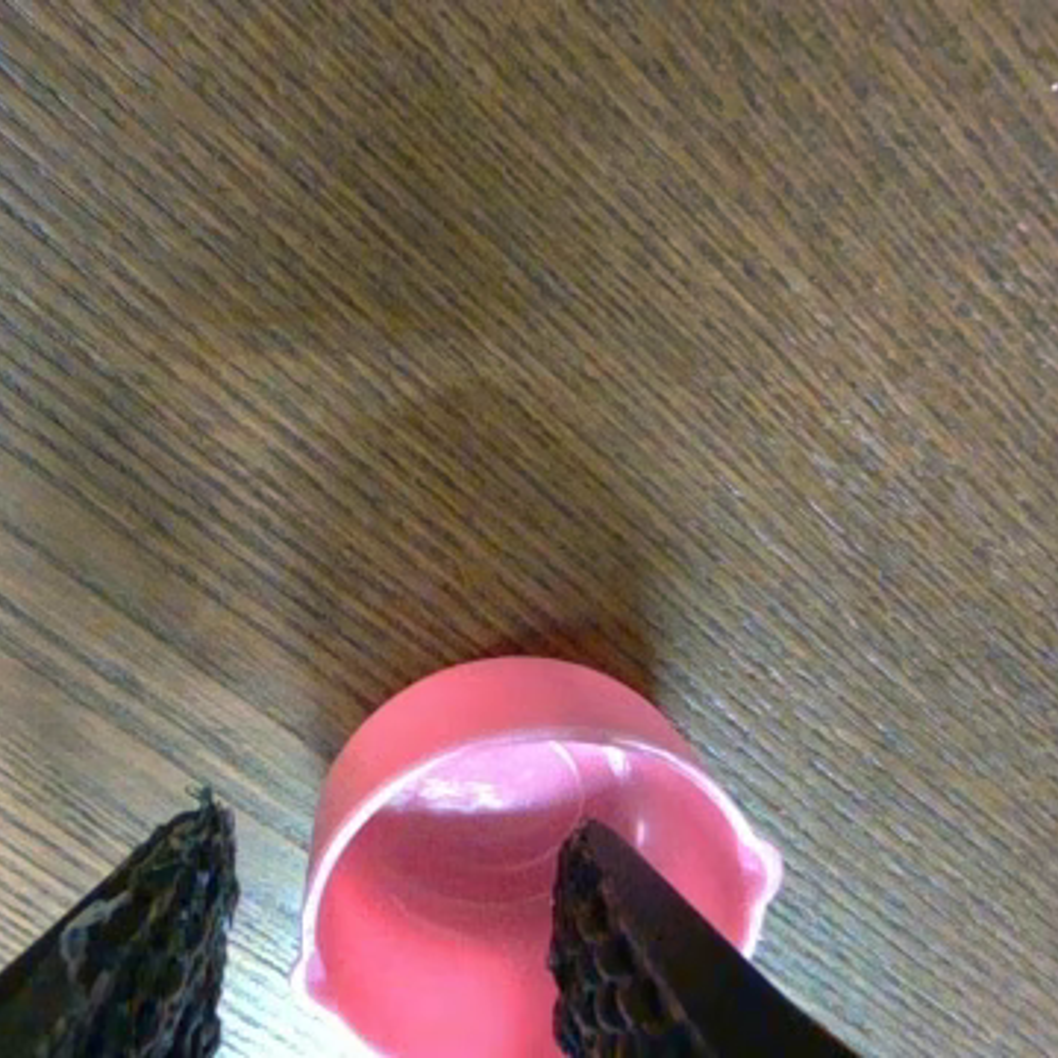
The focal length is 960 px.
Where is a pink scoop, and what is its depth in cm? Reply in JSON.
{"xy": [451, 891], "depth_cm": 11.3}
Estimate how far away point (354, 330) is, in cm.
10.0
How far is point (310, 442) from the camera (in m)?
0.103
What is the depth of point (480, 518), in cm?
10.7
